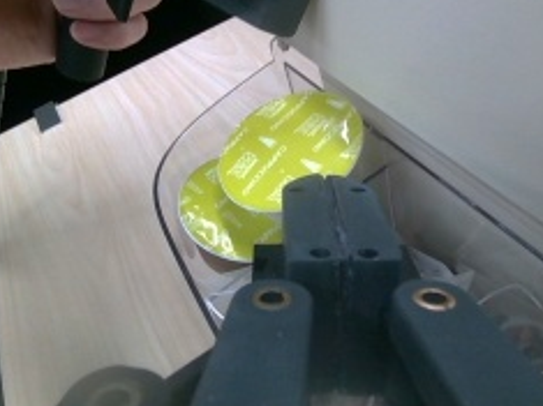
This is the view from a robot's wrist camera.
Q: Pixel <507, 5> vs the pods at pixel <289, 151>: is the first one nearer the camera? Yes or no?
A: yes
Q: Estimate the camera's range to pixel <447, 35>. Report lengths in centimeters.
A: 12.0 cm
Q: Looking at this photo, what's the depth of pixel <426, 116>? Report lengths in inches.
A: 5.5 in
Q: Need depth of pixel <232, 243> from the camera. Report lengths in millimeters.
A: 184 mm
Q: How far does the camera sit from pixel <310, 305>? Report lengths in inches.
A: 2.8 in
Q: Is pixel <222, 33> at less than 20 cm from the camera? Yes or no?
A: no
